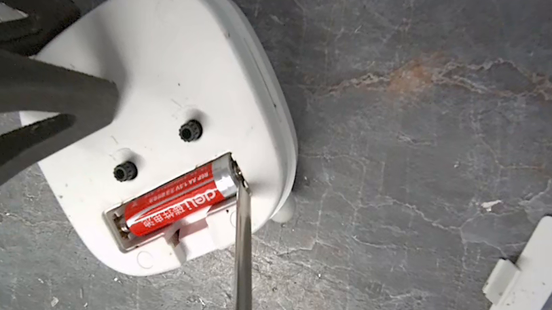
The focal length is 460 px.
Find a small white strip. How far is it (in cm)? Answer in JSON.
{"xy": [522, 281], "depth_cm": 18.1}
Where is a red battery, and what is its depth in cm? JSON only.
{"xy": [196, 191], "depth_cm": 16.9}
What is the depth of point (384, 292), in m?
0.198
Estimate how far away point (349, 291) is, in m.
0.202
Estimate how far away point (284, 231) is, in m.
0.200
